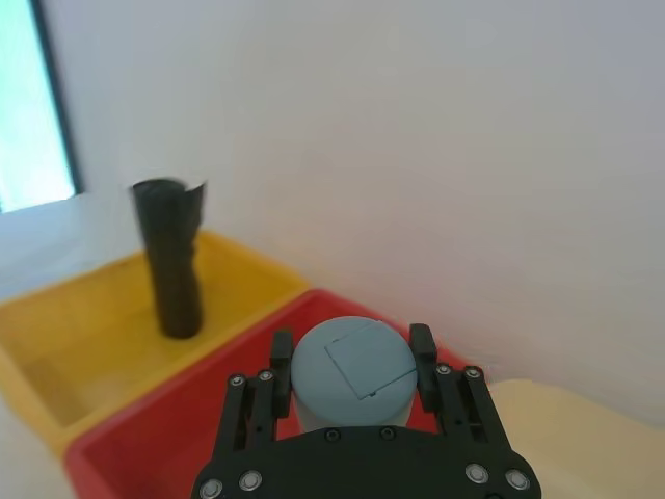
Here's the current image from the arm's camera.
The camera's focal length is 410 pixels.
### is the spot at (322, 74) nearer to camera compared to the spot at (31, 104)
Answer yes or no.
yes

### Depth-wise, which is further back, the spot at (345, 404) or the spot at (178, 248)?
the spot at (178, 248)

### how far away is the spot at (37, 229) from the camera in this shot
593 millimetres

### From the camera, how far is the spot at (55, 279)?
494 millimetres

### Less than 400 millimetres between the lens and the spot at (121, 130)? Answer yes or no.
no

